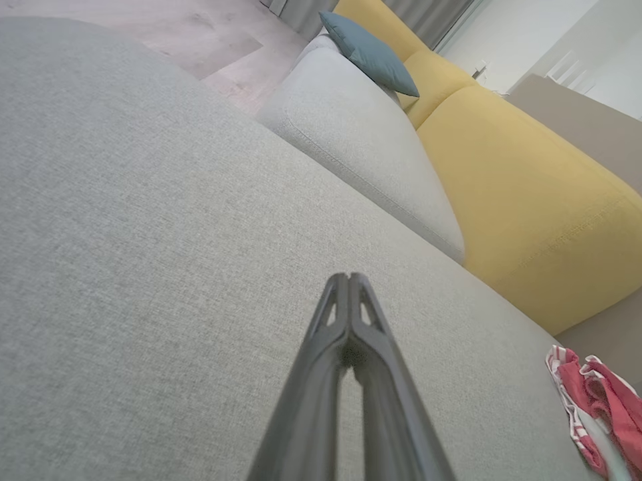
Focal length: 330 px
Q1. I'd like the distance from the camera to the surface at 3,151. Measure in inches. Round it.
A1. It's 8 in away.

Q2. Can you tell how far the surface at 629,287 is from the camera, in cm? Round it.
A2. Looks like 69 cm.

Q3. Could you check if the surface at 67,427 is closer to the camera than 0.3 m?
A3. yes

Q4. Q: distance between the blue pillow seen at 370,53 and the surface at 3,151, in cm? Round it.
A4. approx 166 cm

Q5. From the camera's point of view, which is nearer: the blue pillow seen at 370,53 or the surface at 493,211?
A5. Closer: the surface at 493,211

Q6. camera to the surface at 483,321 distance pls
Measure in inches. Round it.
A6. The depth is 16 in.

